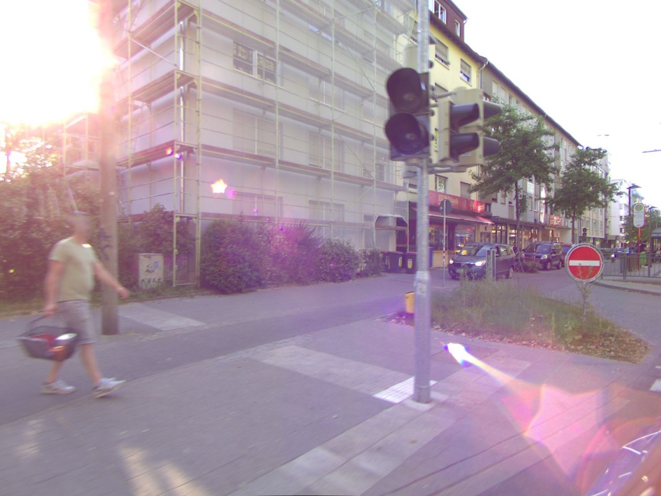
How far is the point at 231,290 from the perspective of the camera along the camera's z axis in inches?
478

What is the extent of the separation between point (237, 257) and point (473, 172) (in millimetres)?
18901

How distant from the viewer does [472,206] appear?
93.2ft

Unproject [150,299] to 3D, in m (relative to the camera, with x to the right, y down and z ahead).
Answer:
(-4.56, 1.27, 10.18)

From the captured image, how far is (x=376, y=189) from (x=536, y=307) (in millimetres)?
12988

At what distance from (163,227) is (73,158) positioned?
11076 millimetres

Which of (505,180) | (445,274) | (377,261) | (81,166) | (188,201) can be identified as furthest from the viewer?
(505,180)

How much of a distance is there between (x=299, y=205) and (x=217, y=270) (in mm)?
5719

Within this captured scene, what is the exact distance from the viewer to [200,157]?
1272 cm

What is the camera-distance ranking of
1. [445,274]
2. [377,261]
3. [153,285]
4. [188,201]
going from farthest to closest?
[445,274]
[377,261]
[188,201]
[153,285]

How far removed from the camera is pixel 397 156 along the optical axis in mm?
3888

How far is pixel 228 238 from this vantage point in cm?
1179

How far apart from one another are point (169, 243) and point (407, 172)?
899cm

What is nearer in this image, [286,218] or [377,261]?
[286,218]

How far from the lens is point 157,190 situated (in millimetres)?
14046

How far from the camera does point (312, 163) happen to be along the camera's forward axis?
698 inches

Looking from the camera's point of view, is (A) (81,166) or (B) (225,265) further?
(A) (81,166)

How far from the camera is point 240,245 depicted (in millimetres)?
12016

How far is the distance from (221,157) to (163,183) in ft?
7.29

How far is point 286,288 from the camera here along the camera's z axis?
13.2m

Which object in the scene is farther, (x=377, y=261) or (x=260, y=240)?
(x=377, y=261)

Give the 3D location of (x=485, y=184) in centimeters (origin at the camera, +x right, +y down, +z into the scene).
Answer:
(942, -375, 2564)

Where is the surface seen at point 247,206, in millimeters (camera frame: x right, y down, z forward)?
(-3023, -1459, 14682)
